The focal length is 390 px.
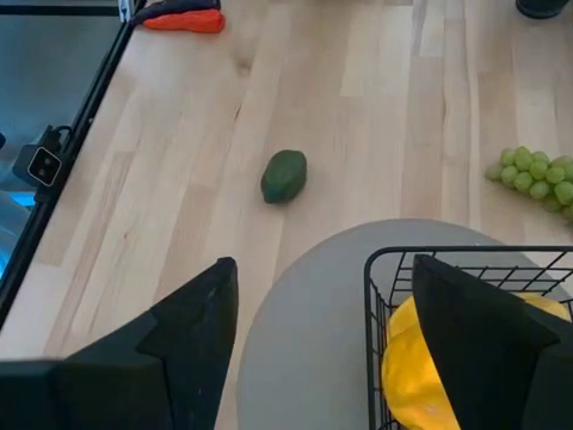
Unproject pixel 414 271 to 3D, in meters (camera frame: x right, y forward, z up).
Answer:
(0.036, 0.107, -0.016)

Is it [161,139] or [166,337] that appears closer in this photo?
[166,337]

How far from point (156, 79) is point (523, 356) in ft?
2.137

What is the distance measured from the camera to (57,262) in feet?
1.644

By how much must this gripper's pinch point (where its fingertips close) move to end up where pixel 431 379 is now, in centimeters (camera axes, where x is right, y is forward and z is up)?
(9.6, 17.4, -10.3)

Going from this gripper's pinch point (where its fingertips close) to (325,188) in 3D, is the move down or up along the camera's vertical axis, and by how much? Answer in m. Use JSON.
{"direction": "up", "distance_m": 0.052}

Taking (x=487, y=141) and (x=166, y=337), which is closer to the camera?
(x=166, y=337)

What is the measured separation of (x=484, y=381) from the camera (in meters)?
0.074

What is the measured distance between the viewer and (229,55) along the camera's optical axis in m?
0.617

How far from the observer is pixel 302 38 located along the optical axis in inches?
24.09

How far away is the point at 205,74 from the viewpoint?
60.6 cm

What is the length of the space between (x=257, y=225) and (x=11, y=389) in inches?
17.85

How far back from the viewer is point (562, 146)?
47.9cm

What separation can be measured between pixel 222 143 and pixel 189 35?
23.8 centimetres

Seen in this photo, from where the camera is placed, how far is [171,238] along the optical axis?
0.495 m

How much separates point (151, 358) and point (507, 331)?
5.9 centimetres

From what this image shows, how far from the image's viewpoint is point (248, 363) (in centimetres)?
41.5

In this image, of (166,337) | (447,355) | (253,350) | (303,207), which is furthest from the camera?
(303,207)

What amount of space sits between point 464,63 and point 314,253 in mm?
358

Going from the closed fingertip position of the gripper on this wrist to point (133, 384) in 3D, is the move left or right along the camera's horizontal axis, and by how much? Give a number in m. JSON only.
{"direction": "left", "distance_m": 0.030}

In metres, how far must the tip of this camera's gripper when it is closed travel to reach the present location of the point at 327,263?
0.346

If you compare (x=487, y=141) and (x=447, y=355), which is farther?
(x=487, y=141)

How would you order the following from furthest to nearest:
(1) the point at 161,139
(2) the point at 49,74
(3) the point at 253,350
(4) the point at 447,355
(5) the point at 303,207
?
(2) the point at 49,74 → (1) the point at 161,139 → (5) the point at 303,207 → (3) the point at 253,350 → (4) the point at 447,355

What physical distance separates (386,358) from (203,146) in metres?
0.372

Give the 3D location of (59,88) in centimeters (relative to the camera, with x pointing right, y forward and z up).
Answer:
(-100.8, 170.1, 55.9)

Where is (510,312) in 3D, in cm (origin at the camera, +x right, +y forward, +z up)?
(4.2, 7.2, -1.8)

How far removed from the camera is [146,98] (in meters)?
0.602
